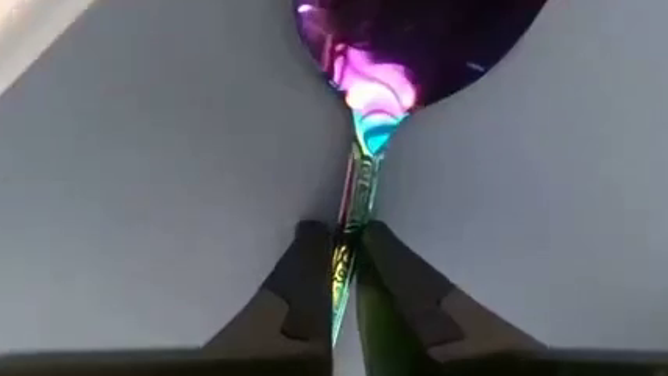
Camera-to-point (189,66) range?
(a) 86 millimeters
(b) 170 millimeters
a
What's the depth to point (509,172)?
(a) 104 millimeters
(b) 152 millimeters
a
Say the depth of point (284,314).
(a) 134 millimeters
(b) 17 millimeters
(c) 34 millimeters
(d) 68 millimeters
d
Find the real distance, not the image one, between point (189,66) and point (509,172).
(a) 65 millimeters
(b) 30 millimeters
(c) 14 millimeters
a
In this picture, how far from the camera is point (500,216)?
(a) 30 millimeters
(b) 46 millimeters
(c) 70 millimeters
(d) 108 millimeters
d
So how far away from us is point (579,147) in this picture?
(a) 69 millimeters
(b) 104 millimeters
b
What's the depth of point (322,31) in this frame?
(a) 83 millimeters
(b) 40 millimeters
a
